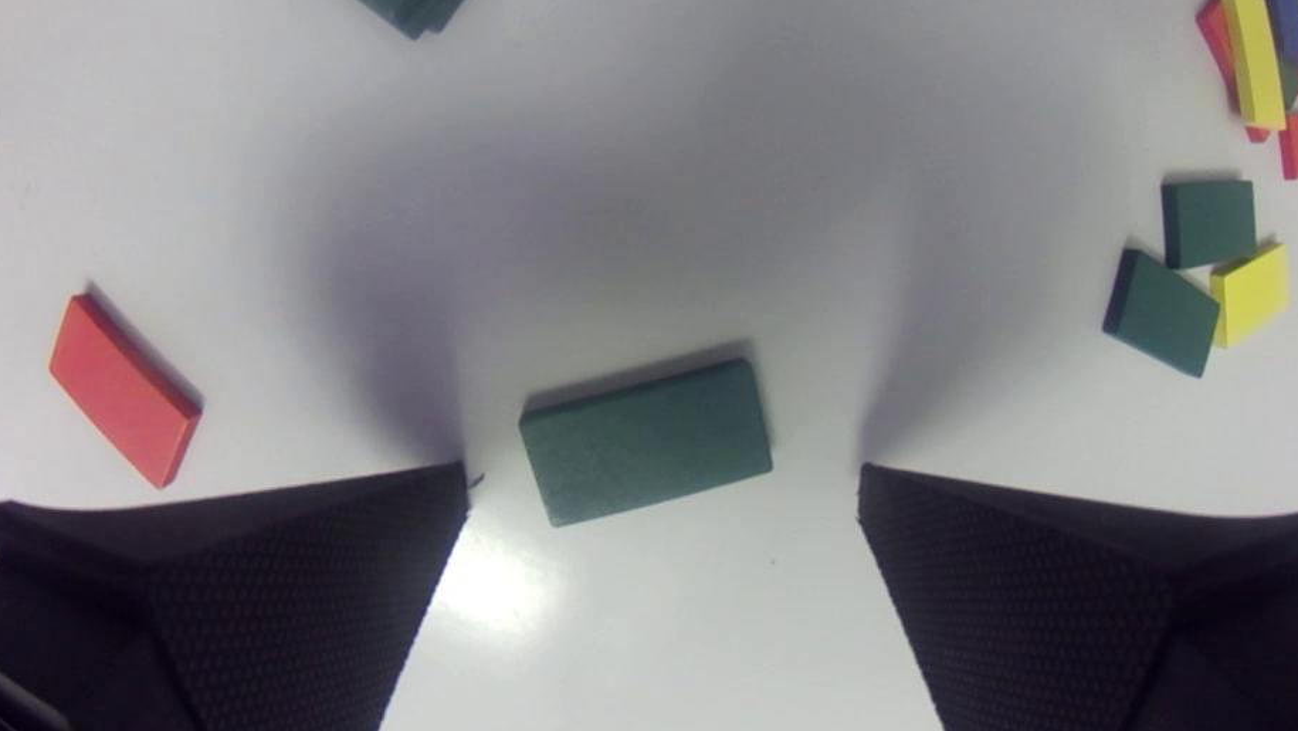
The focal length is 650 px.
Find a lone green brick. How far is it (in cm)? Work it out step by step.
Position in the image: (644, 439)
Endpoints: (533, 472), (762, 414)
Size in the image = √((762 − 533)² + (472 − 414)²) = 236 px
Physical size ≈ 4.2 cm
Depth = focal length × physical size / size in the image = 650 × 4.2 / 236 = 11.6 cm
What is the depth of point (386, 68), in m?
0.10
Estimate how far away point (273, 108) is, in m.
0.10
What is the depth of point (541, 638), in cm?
12.2
